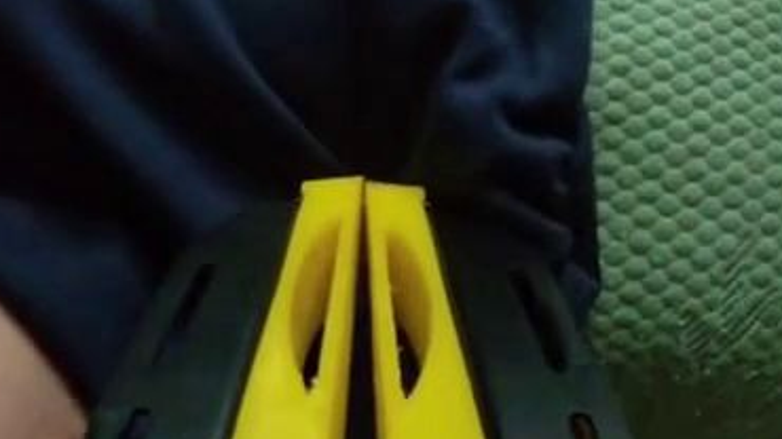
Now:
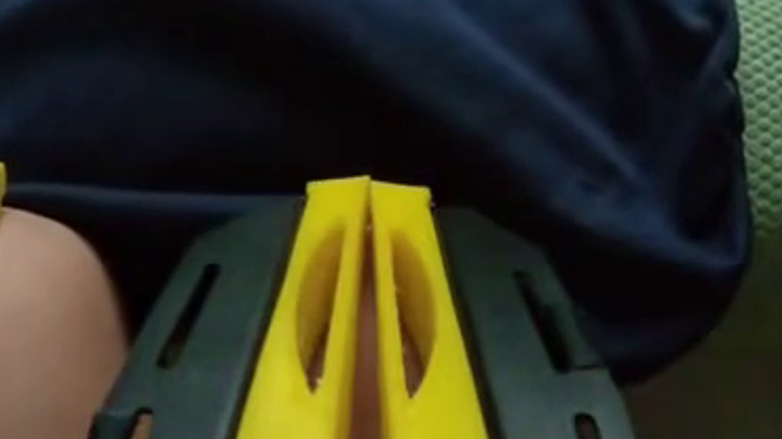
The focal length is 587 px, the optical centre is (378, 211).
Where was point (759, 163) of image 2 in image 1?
[636, 248]
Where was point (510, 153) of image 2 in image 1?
[200, 204]
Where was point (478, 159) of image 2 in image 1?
[160, 207]
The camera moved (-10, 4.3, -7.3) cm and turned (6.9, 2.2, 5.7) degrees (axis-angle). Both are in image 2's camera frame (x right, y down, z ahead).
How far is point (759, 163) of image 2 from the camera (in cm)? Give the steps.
Same point in image 1: (636, 248)
Lens distortion: too large to triangulate
Depth by eye ≈ 22.6 cm
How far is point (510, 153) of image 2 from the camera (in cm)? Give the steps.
Same point in image 1: (200, 204)
Lens distortion: small
Without the rotation = (200, 204) rotated by (-6.9, -2.2, -5.7) degrees = (177, 294)
Disparity in x = 177 − 510 = -333 px
Pixels from centre = 177 − 378 = -201 px
Depth = (focal length × move right − pixels from centre × move ahead) ÷ disparity = (587 × (-10) − (-201) × (-7.3)) ÷ (-333) = (-5870 − 1467.3) ÷ (-333) = -7337.3 ÷ (-333) = 22.0 cm
